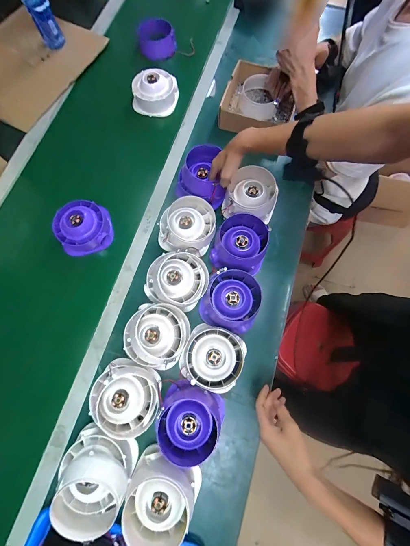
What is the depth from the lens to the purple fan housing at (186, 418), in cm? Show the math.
Edge pixels: (200, 387), (176, 465)
True span across the line of sight ≈ 16.9 cm
Span in pixels = √((200 − 176)² + (465 − 387)²) = 82 px
Focal length ≈ 240 px
Distance = focal length × true span / span in pixels = 240 × 16.9 / 82 = 49.5 cm
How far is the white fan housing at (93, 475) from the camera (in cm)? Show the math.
Edge pixels: (107, 436), (72, 541)
True span across the line of sight ≈ 21.4 cm
Span in pixels = √((107 − 72)² + (541 − 436)²) = 111 px
Distance = focal length × true span / span in pixels = 240 × 21.4 / 111 = 46.3 cm
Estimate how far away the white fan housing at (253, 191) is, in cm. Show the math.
Edge pixels: (264, 167), (265, 224)
True span across the line of sight ≈ 14.6 cm
Span in pixels = √((265 − 264)² + (224 − 167)²) = 57 px
Distance = focal length × true span / span in pixels = 240 × 14.6 / 57 = 61.5 cm
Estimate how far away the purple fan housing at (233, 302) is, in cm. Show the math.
Edge pixels: (242, 270), (223, 328)
True span across the line of sight ≈ 14.5 cm
Span in pixels = √((242 − 223)² + (328 − 270)²) = 61 px
Distance = focal length × true span / span in pixels = 240 × 14.5 / 61 = 57.0 cm
